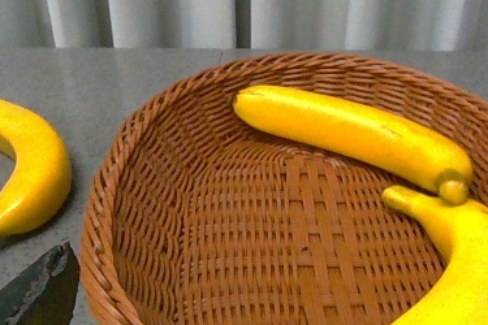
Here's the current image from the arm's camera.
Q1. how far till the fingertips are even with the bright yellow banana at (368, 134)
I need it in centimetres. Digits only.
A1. 24.2

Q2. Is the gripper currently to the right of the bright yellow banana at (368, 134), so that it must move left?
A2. No.

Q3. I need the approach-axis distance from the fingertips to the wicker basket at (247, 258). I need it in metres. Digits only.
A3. 0.157

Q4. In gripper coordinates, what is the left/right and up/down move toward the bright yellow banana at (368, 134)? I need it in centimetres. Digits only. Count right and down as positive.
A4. (8.9, 11.1)

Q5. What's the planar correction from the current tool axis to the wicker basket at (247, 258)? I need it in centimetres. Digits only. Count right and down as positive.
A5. (0.2, 14.8)

